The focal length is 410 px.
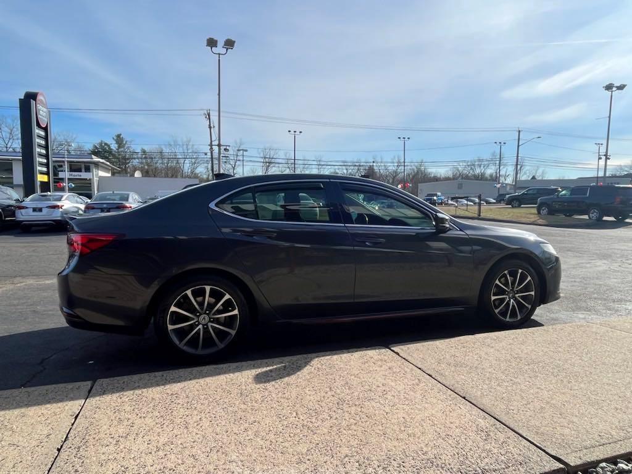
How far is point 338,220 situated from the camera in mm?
3873

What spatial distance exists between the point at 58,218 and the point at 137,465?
14.6 meters

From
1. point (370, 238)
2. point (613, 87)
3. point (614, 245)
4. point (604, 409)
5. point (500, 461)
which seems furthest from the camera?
point (613, 87)

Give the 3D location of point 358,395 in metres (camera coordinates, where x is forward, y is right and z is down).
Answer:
(2.84, 0.30, 1.10)

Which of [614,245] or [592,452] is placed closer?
[592,452]

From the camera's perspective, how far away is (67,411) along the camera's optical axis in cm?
263

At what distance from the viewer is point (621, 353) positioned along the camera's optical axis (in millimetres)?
3631

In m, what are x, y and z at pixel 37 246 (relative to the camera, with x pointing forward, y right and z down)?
(10.98, -7.46, 0.26)

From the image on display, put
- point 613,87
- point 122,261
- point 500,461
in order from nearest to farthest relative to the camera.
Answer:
point 500,461, point 122,261, point 613,87

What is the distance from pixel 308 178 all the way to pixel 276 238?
755 mm

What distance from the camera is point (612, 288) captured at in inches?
256

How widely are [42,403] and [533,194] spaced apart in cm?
4349

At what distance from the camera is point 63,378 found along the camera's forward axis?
3.33 m

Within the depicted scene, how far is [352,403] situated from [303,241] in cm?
145

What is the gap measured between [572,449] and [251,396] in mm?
1964

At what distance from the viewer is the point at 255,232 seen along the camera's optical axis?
356cm

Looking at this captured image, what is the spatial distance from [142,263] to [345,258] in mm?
1741

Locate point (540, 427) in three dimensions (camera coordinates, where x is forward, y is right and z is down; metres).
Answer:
(2.50, 1.37, 1.16)

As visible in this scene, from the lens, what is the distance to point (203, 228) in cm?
346

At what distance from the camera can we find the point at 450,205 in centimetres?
5191

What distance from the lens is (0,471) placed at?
2.07m

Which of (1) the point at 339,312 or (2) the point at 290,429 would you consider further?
(1) the point at 339,312

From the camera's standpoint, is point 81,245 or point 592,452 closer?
point 592,452
